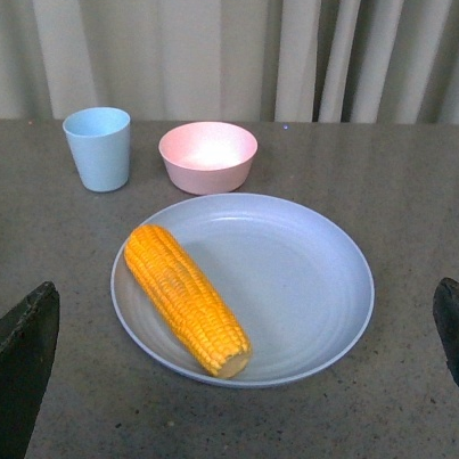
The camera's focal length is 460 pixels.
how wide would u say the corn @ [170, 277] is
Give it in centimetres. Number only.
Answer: 4.4
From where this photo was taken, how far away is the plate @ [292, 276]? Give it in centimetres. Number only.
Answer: 42.5
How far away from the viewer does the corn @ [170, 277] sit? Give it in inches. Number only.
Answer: 14.2
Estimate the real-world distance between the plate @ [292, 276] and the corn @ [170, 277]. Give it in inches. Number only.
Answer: 5.0
